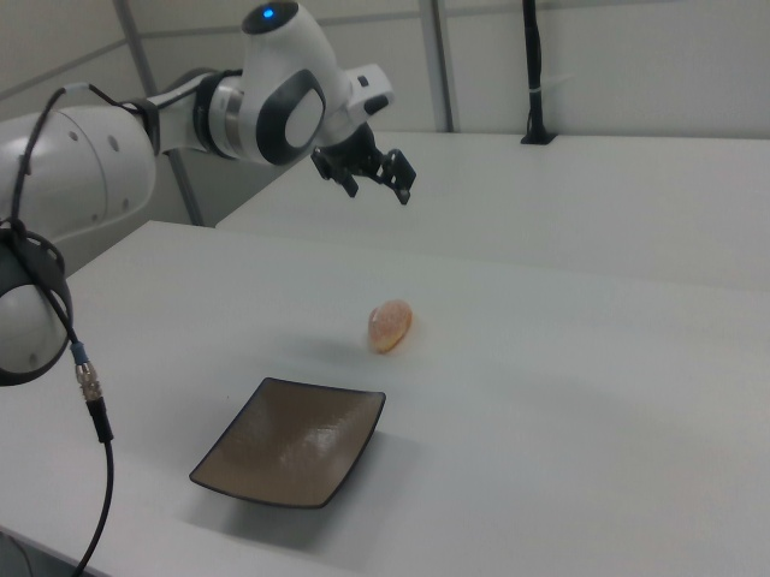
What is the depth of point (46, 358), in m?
0.564
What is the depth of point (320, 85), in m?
0.864
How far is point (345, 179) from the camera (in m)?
1.095
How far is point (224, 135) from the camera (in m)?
0.837
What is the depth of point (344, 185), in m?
1.095
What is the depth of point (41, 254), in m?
0.571
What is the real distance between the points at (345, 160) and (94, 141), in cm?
40.5
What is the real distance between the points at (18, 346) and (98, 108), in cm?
23.9
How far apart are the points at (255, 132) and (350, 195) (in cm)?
32.0
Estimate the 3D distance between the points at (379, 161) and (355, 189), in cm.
12.4
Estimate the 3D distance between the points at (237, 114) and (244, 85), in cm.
3.4
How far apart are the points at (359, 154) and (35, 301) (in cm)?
52.4
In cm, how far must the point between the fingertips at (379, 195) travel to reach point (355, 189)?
4.4
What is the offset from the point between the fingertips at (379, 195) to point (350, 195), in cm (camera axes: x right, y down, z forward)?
-4.4, -0.2, 1.3
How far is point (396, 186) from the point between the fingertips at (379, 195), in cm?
7.2
